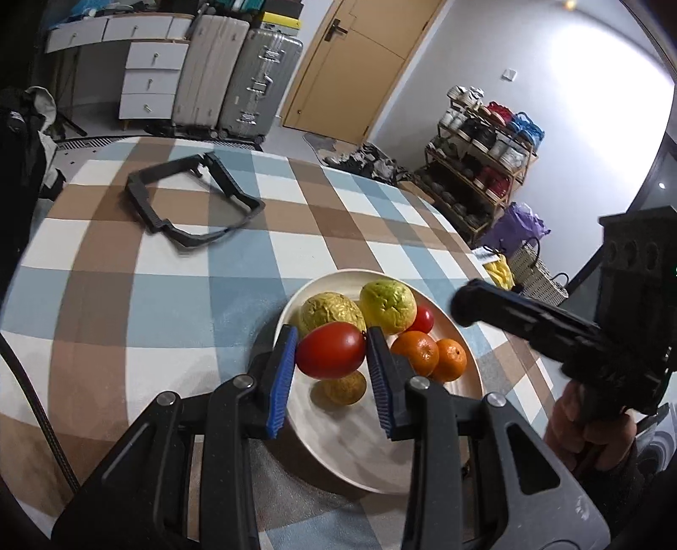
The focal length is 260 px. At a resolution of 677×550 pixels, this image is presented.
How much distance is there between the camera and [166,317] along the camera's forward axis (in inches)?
6.21

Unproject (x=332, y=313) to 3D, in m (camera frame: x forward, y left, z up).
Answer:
(0.166, -0.001, -0.031)

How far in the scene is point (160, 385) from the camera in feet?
0.408

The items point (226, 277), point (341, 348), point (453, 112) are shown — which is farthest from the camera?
point (453, 112)

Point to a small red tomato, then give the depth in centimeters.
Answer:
(424, 318), 23.1 centimeters

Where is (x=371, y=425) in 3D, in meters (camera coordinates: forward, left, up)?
(0.163, -0.029, -0.117)

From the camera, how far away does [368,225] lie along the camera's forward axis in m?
0.374

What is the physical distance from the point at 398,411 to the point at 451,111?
186.6cm

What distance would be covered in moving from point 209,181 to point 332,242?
17.3cm

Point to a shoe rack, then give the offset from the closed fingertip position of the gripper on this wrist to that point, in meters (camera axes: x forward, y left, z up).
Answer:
(487, 157), offset (1.163, -0.958, 0.700)

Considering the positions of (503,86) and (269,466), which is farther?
(503,86)

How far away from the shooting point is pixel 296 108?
6.291 feet

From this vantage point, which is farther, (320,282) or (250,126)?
(250,126)

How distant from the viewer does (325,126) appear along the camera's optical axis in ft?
7.115

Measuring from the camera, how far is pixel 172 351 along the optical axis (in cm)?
14.4

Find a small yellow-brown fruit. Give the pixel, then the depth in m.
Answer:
[345, 388], 0.154 m

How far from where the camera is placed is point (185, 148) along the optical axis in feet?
1.052

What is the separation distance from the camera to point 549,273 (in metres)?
1.128

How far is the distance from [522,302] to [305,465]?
0.529 ft

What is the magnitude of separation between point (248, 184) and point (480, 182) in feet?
4.897

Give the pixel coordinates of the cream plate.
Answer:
[364,449]
